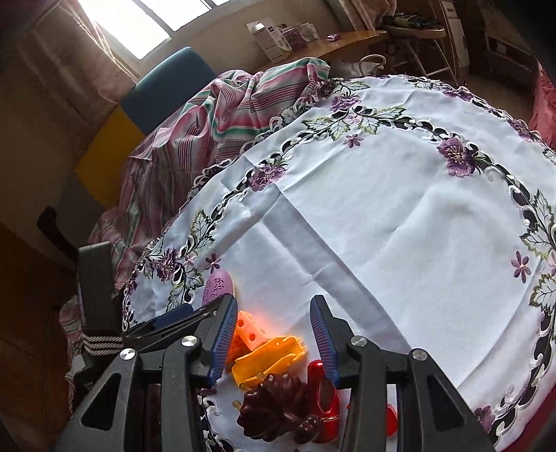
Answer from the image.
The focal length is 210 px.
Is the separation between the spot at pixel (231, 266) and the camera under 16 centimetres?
No

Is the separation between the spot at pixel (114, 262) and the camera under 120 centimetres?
Yes

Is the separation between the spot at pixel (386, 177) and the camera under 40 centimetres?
Yes

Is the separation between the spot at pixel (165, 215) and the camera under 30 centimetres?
No

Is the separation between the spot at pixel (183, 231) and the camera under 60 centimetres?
Yes

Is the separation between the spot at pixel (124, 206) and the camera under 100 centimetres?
Yes

